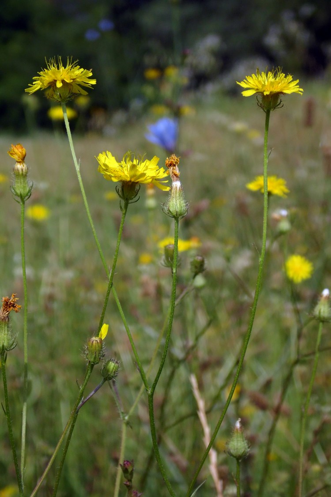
**How long is the unopened flower bud at (20,173) please, in inches?**
0.8

**So how long's the bristly flower bud at (175,191), in inches?**
0.8

**the depth at the green stem at (24,346), in inches?**
9.1

